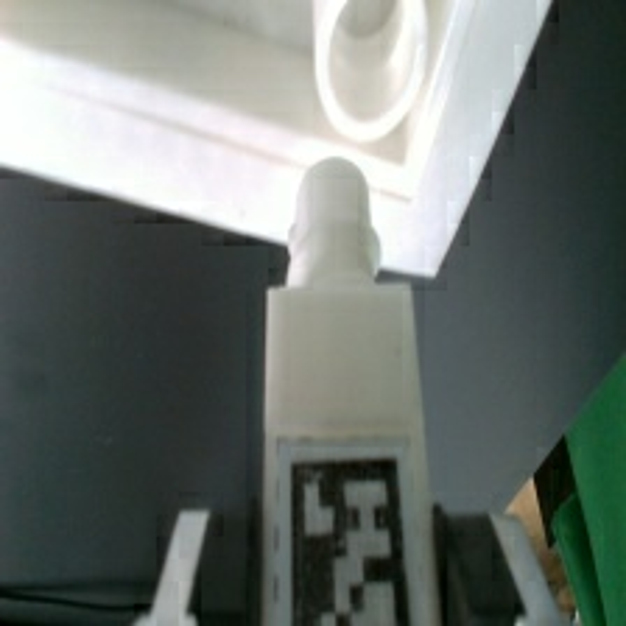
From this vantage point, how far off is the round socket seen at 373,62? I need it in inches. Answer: It's roughly 5.6 in from the lens.
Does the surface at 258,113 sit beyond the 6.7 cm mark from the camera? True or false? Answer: true
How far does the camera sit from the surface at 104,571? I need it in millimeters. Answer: About 348 mm.
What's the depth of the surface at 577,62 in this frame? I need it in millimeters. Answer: Maybe 167 mm.
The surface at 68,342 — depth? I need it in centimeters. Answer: 22.5 cm.
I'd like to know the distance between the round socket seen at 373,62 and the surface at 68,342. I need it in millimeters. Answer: I'd say 175 mm.
